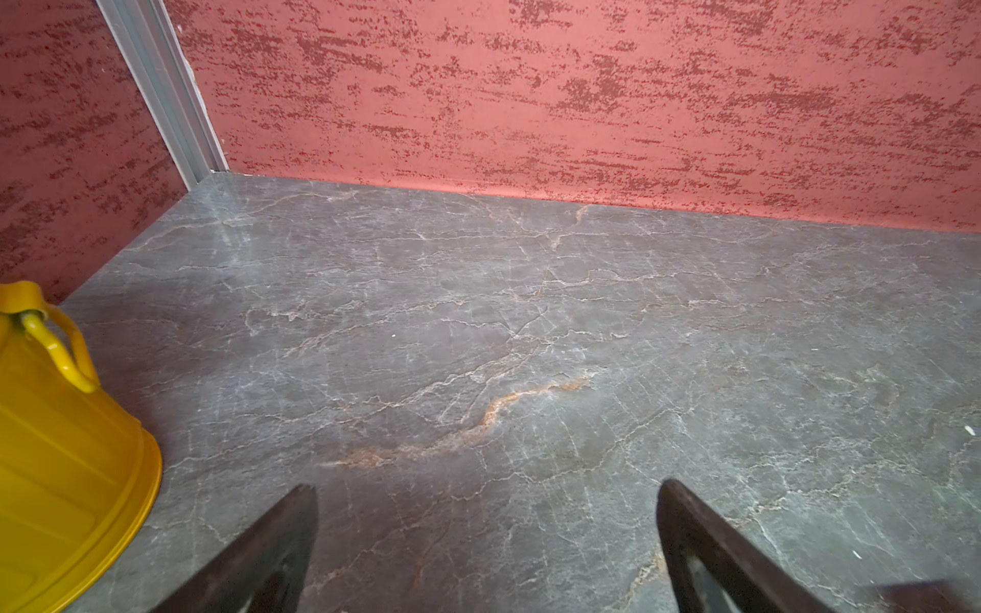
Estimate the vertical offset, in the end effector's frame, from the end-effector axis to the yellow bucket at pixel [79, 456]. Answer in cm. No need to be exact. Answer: Down: 2 centimeters
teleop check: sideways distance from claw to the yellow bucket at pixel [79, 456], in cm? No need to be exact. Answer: Left: 16 centimeters
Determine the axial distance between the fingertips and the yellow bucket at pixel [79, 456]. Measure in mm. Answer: About 31 millimeters
